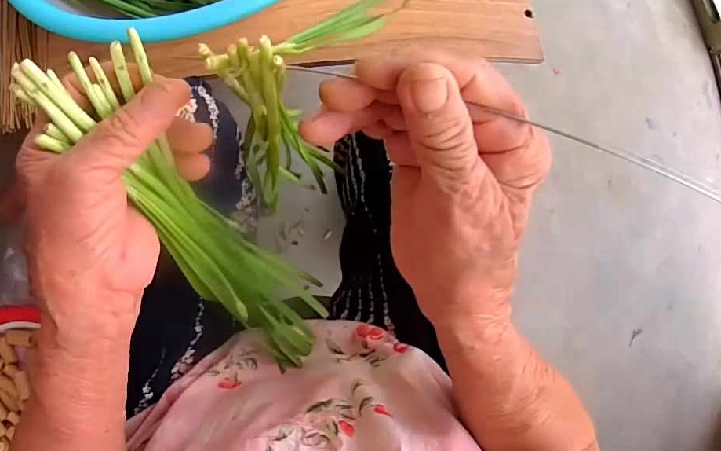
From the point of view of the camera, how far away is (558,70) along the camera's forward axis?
84.3 cm

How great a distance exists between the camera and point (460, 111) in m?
0.17

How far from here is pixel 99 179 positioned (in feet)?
0.58

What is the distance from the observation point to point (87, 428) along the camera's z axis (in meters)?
0.20

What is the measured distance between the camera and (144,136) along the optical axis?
7.53 inches

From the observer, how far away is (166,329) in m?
0.33

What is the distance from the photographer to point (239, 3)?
346 millimetres

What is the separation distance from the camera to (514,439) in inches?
10.27

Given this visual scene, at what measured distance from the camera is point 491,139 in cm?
17.3

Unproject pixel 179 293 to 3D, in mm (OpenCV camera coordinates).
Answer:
(-134, 50, 340)

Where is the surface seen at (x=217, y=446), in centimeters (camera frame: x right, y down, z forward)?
(-8.1, 13.1, 25.5)

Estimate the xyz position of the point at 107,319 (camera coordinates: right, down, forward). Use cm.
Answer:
(-11.5, 4.3, 19.8)
